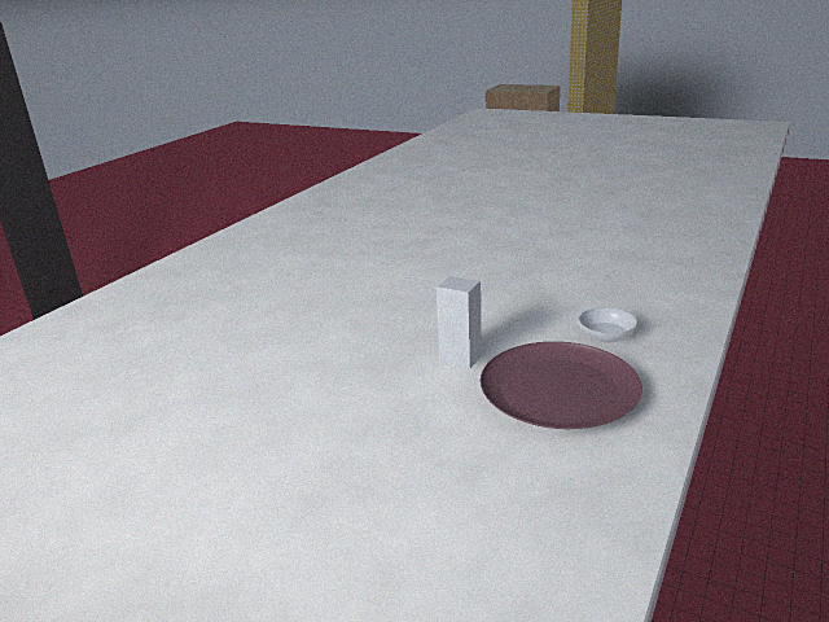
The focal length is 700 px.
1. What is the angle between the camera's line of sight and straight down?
63°
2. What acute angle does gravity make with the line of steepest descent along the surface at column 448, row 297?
1°
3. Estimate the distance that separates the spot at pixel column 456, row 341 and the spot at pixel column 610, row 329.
20 cm
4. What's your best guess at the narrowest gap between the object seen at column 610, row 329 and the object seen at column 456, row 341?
12 cm
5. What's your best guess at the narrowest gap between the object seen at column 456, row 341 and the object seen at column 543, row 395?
2 cm
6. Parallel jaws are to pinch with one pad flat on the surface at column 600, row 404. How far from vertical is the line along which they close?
0°
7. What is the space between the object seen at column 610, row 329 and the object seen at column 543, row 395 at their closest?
3 cm
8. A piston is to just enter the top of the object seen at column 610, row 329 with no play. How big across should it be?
6 cm
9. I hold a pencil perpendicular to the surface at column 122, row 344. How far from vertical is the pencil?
0°
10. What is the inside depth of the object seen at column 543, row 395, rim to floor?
1 cm
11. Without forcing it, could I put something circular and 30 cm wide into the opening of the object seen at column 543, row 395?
no
